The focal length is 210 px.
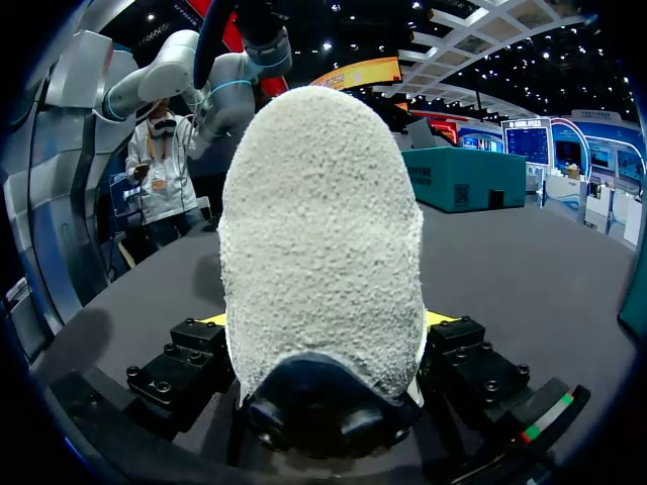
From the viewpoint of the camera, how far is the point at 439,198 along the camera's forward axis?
0.432 m

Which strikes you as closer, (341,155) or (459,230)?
(341,155)

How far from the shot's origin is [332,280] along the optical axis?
0.054 meters

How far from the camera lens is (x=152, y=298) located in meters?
0.181

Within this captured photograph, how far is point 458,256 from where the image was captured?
22.5 centimetres

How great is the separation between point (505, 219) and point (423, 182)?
9.29 inches

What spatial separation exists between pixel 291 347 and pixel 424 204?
1.724 feet

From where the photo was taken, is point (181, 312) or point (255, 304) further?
point (181, 312)

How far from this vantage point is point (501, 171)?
0.372 m

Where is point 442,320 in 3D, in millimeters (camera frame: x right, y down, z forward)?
(51, 40, 81)

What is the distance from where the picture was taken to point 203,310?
16.7 cm

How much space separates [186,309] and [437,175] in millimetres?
507

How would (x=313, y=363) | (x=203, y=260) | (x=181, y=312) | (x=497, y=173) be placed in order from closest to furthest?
(x=313, y=363) → (x=181, y=312) → (x=203, y=260) → (x=497, y=173)

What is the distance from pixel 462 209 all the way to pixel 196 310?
492 mm

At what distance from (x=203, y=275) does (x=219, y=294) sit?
0.064 metres

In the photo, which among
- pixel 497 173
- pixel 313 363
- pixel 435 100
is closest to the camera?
pixel 313 363

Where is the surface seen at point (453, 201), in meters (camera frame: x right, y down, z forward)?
(0.263, -0.065, 0.394)

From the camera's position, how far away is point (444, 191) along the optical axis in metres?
0.408

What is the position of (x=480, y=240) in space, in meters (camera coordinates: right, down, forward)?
(0.222, 0.012, 0.256)

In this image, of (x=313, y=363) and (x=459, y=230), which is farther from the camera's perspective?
(x=459, y=230)

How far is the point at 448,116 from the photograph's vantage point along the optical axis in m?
4.987

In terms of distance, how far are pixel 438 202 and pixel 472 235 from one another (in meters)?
0.180

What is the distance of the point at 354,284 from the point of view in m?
0.054
